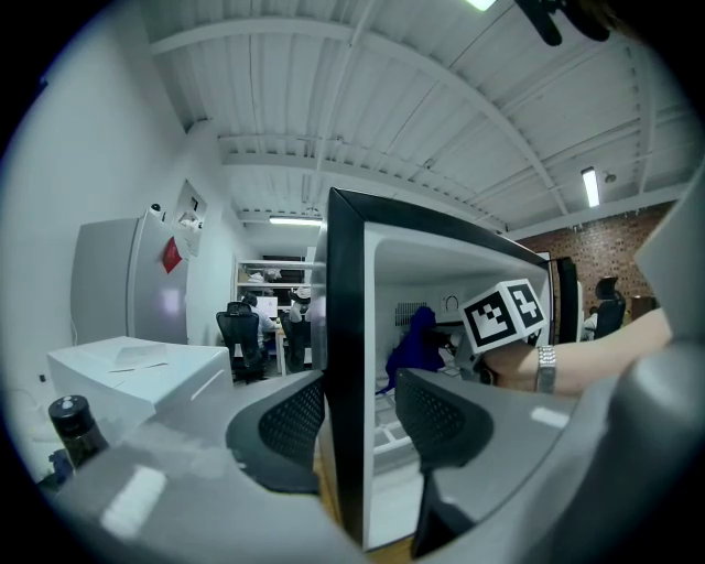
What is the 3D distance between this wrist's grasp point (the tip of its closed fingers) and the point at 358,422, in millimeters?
40

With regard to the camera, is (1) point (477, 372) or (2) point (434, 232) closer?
(2) point (434, 232)

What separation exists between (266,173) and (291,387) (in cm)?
283.5

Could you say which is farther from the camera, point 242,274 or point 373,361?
point 242,274

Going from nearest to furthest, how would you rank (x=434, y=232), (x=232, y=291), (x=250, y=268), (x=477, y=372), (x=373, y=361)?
(x=373, y=361)
(x=434, y=232)
(x=477, y=372)
(x=232, y=291)
(x=250, y=268)

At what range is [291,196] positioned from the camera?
8.516 feet

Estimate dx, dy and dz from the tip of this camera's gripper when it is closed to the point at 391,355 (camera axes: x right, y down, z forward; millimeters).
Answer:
(56, 83, 199)

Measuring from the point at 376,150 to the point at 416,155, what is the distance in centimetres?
52.1

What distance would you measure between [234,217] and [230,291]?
135.7 centimetres

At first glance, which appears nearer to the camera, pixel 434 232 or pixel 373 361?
pixel 373 361

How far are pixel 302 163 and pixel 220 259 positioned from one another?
1.828 meters

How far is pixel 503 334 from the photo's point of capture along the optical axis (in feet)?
0.468

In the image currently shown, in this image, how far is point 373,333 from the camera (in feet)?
0.312

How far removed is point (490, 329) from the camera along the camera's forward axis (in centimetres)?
15.7

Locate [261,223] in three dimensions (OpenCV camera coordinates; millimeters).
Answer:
(-2188, -1419, 3302)

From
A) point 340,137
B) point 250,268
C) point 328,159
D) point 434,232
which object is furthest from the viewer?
point 250,268

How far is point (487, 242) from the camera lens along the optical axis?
0.136m

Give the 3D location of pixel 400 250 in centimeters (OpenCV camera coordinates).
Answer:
(3.2, -2.8, 12.6)

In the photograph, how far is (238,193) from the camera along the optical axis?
227.6 cm

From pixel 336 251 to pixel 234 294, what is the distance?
11.038 feet

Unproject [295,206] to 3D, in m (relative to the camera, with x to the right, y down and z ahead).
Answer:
(-1.225, -1.546, 2.935)

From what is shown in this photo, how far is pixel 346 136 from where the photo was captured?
1.476 meters

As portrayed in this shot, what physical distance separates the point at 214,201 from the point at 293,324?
1780 millimetres

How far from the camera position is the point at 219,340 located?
74.52 inches

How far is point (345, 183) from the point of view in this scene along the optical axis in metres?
2.320

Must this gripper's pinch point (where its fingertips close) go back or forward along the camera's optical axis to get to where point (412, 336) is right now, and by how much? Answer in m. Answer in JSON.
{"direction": "forward", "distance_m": 0.175}

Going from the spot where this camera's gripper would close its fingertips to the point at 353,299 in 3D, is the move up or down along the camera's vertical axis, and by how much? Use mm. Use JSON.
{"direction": "up", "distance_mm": 46}
